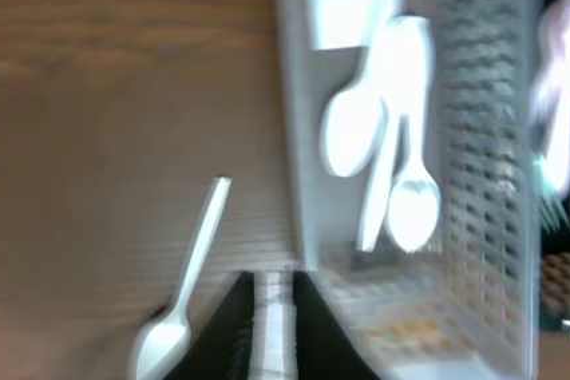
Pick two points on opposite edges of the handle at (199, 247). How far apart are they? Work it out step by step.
Real size: about 10.9 cm
Edge pixels: (177, 315), (223, 176)
Size in pixels = sqrt((223 - 177)^2 + (315 - 176)^2) = 146 px
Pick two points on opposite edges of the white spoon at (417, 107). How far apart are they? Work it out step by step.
Real size: about 16.8 cm
Edge pixels: (411, 250), (421, 18)
Size in pixels = sqrt((421 - 411)^2 + (250 - 18)^2) = 232 px
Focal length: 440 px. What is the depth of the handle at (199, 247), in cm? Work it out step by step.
Distance = focal length * real size / size in pixels = 440 * 10.9 / 146 = 32.8 cm
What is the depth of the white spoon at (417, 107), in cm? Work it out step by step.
Distance = focal length * real size / size in pixels = 440 * 16.8 / 232 = 31.9 cm
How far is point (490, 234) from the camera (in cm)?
26.3
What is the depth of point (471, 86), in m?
0.272
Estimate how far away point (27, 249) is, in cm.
30.5
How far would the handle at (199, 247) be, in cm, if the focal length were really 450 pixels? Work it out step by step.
Distance = focal length * real size / size in pixels = 450 * 10.9 / 146 = 33.6 cm
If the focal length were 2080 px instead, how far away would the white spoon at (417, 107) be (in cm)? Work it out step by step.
Distance = focal length * real size / size in pixels = 2080 * 16.8 / 232 = 150.6 cm
